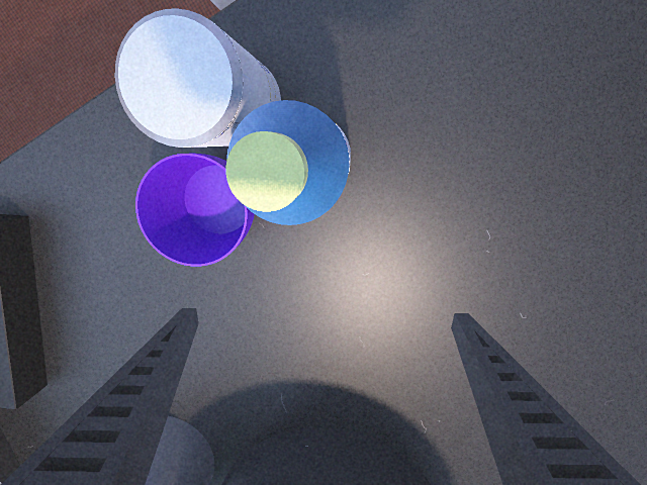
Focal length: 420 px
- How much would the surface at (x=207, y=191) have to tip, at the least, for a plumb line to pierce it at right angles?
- Around 0°.
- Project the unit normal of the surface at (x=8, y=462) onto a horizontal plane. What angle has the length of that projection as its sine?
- Around 90°.
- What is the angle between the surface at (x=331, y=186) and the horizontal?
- Around 63°.
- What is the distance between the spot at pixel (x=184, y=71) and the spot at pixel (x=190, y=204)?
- Around 15 cm.
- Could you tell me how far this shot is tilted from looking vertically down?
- Around 14°.
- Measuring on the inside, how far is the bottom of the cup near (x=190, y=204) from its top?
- Around 6 cm.
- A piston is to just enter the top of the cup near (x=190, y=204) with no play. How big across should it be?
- Around 7 cm.
